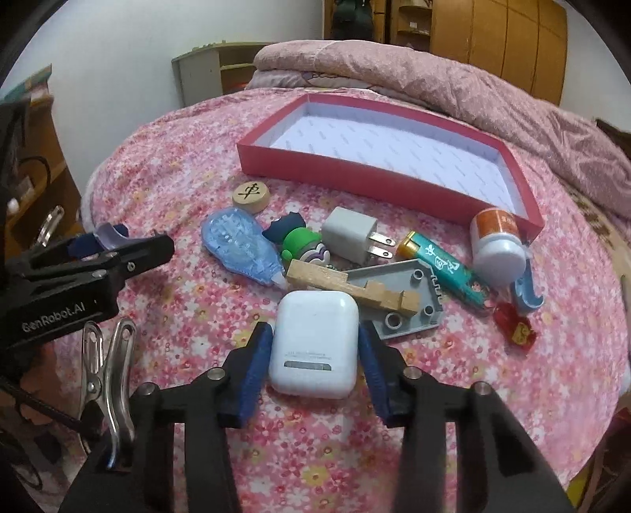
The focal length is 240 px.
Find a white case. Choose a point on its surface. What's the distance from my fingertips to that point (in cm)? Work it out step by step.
Where the fingertips would meet: pixel (318, 332), depth ≈ 12.9 cm
White case: pixel (314, 349), depth ≈ 10.7 cm
Ahead = object depth − fingertip depth = 10.7 − 12.9 = -2.2 cm
Right of the fingertips ≈ -0.2 cm
Down from the fingertips ≈ 0.2 cm
Straight-line distance = √(ahead² + right² + down²) = √((-2.2)² + (-0.2)² + 0.2²) = 2.2 cm
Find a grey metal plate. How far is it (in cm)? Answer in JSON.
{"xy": [397, 276], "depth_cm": 14.7}
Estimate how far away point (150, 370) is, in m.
0.12
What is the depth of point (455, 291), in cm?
13.8
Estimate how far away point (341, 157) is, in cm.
22.4
